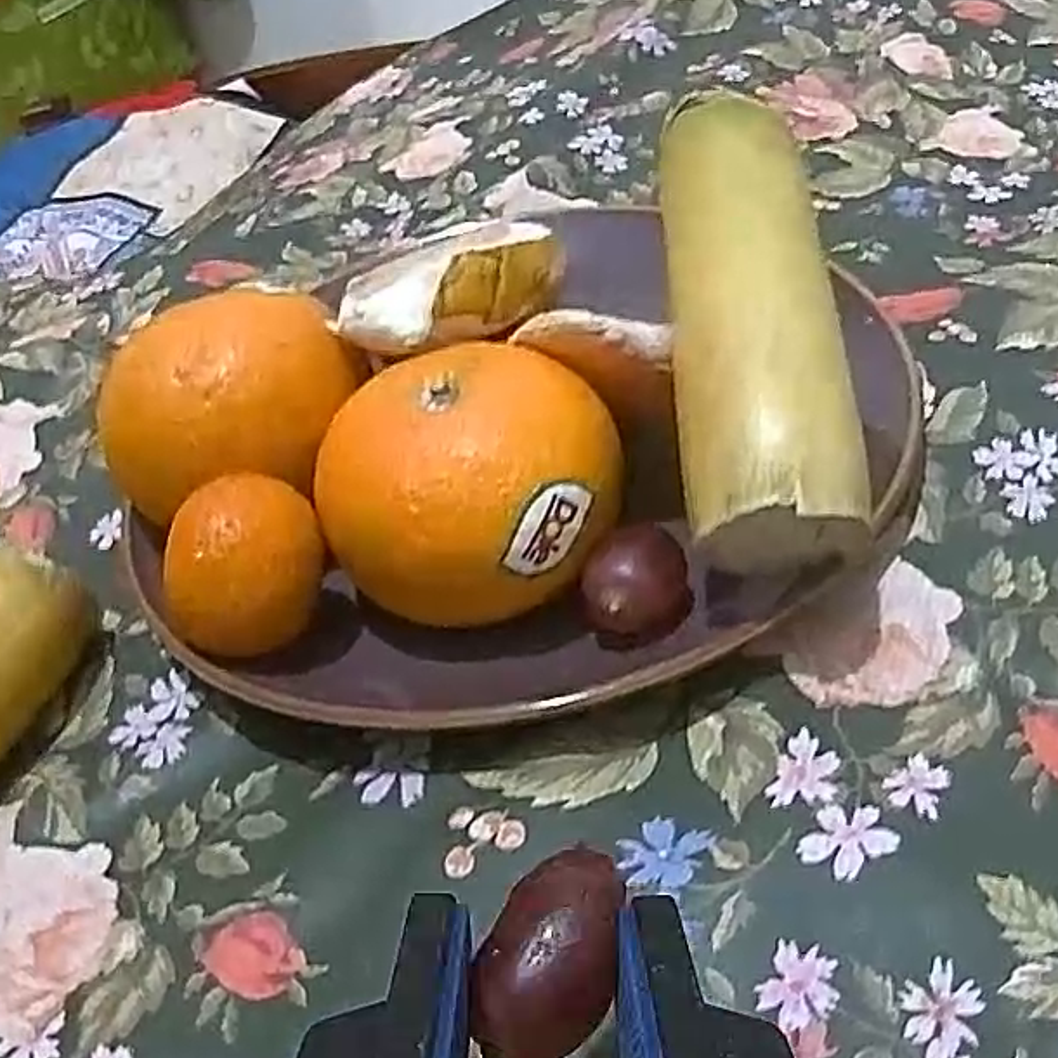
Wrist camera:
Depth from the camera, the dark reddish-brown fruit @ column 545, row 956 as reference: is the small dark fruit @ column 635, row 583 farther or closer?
farther

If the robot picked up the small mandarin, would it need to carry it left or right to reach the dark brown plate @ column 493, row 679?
right

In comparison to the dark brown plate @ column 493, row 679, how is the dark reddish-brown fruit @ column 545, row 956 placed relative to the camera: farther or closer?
closer

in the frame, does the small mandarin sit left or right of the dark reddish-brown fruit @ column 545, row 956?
left

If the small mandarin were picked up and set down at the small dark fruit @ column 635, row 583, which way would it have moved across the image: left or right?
right

